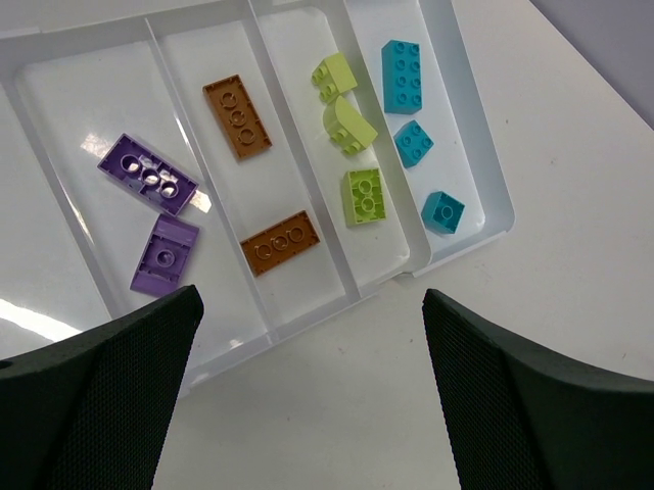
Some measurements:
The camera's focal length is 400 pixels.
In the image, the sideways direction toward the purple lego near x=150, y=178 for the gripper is left.
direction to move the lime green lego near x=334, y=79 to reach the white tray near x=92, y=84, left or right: left
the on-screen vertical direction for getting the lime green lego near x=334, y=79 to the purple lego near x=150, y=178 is down
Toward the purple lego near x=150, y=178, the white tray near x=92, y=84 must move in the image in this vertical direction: down.
